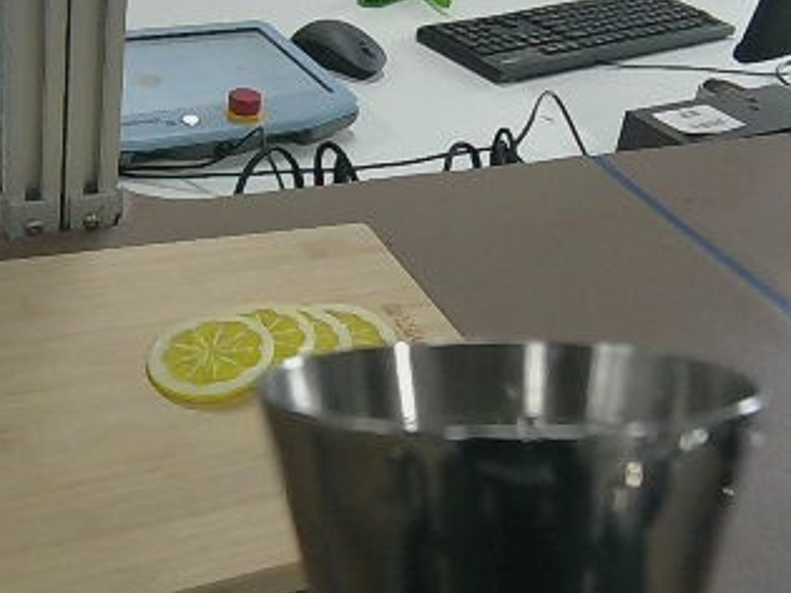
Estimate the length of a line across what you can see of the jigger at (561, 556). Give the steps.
Physical size ≈ 7.5 cm
Edge pixels: (302, 556), (711, 556)
Apparent size = 711 − 302 = 409 px
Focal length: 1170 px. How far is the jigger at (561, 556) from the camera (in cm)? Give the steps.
Depth = focal length × physical size ÷ apparent size = 1170 × 7.5 ÷ 409 = 21.5 cm
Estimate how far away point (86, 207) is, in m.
0.653
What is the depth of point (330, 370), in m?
0.241
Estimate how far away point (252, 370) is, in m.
0.537
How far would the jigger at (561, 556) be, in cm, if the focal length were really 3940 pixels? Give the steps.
Depth = focal length × physical size ÷ apparent size = 3940 × 7.5 ÷ 409 = 72.2 cm
